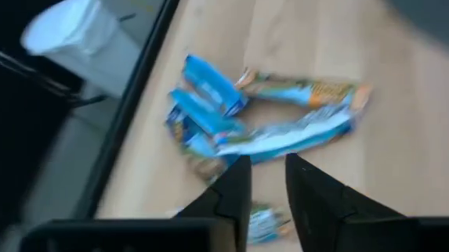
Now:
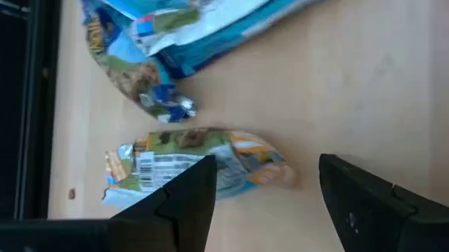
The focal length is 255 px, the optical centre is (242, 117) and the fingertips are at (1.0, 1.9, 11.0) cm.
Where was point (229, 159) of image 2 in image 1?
[268, 218]
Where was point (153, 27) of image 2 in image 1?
[226, 141]
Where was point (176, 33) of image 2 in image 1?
[239, 147]
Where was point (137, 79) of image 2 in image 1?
[212, 167]
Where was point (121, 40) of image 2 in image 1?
[197, 140]
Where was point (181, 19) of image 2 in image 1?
[243, 140]
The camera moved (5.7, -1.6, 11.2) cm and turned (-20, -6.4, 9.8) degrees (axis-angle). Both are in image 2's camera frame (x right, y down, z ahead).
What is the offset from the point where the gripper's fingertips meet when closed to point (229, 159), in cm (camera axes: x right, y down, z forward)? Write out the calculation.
Same point in image 1: (268, 218)
Lens distortion: small
Without the rotation = (268, 218) rotated by (20, 6.4, -9.8) degrees = (303, 118)
Shift in x = 303 - 229 = 74 px
Pixels from centre = 303 - 242 = 61 px
Depth = (focal length * move right - pixels from centre * move ahead) / shift = (255 * 5.7 - 61 * 11.2) / 74 = (1453.5 - 683.2) / 74 = 770.3 / 74 = 10.4 cm
Right of the camera = (x - centre x) * depth / focal length = (229 - 242) * 10.4 / 255 = -0.5 cm
Down from the camera = (y - centre y) * depth / focal length = (159 - 117) * 10.4 / 255 = 1.7 cm
Offset = (right, down, depth) - fingertips = (-0.5, 1.7, 10.4) - (1.0, 1.9, 11.0) = (-1.5, -0.2, -0.6) cm
Between the fingers? yes
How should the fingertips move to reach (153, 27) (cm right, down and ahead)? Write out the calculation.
Same point in image 1: (226, 141)
Lens distortion: small
Without the rotation = (226, 141) rotated by (20, 6.4, -9.8) degrees = (251, 51)
Shift in x = 251 - 153 = 98 px
Pixels from centre = 251 - 242 = 9 px
Depth = (focal length * move right - pixels from centre * move ahead) / shift = (255 * 5.7 - 9 * 11.2) / 98 = (1453.5 - 100.8) / 98 = 1352.7 / 98 = 13.8 cm
Right of the camera = (x - centre x) * depth / focal length = (153 - 242) * 13.8 / 255 = -4.8 cm
Down from the camera = (y - centre y) * depth / focal length = (27 - 117) * 13.8 / 255 = -4.9 cm
Offset = (right, down, depth) - fingertips = (-4.8, -4.9, 13.8) - (1.0, 1.9, 11.0) = (-5.8, -6.8, 2.8) cm
Between the fingers? no
